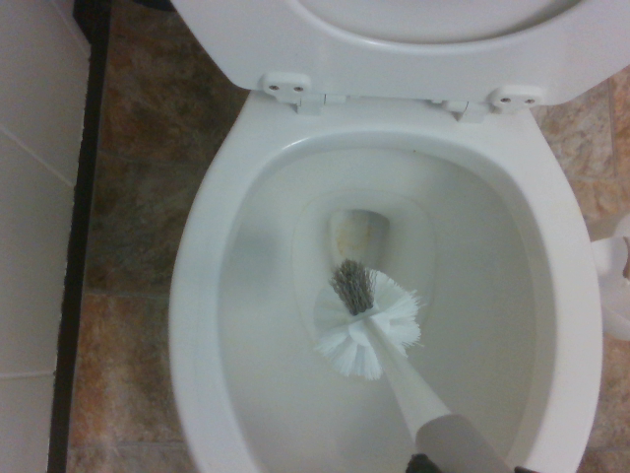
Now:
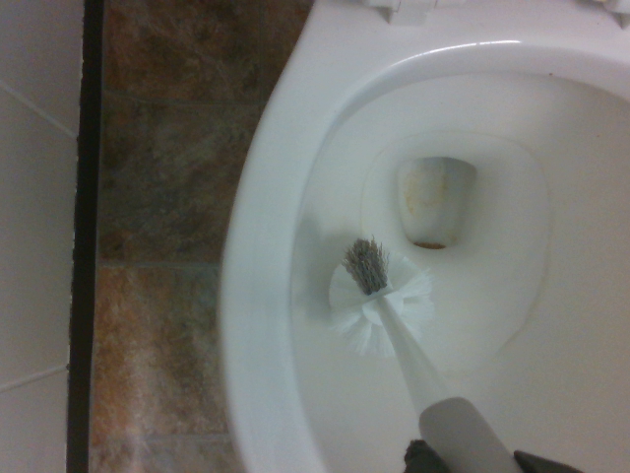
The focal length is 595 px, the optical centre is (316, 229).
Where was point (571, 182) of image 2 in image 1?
[452, 231]
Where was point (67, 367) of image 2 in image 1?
[54, 373]
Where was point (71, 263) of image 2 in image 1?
[62, 288]
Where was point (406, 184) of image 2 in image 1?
[339, 232]
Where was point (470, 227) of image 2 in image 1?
[387, 267]
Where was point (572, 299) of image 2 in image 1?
[452, 320]
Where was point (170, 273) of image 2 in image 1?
[145, 302]
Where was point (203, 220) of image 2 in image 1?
[174, 258]
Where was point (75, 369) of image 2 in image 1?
[60, 376]
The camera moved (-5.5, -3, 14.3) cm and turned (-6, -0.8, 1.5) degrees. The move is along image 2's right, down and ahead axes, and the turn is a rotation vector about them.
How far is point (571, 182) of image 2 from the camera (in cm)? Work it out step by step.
Match in image 1: (452, 231)
Lens distortion: small
Without the rotation = (452, 231) rotated by (6, 0.8, -1.5) degrees = (461, 165)
Parallax in x = 461 - 571 = -110 px
Pixels from centre = 461 - 316 = 145 px
Depth = (focal length · move right - pixels from centre · move ahead) / parallax = (595 · (-5.5) - 145 · 14.3) / (-110) = (-3272.5 - 2073.5) / (-110) = -5346 / (-110) = 48.6 cm
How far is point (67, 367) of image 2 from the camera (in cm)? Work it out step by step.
Match in image 1: (54, 373)
Lens distortion: small
Without the rotation = (54, 373) rotated by (6, 0.8, -1.5) degrees = (72, 314)
Parallax in y = 314 - 367 = -53 px
Pixels from centre = 314 - 229 = 85 px
Depth = (focal length · move down - pixels from centre · move ahead) / parallax = (595 · (-3) - 85 · 14.3) / (-53) = (-1785 - 1215.5) / (-53) = -3000.5 / (-53) = 56.6 cm
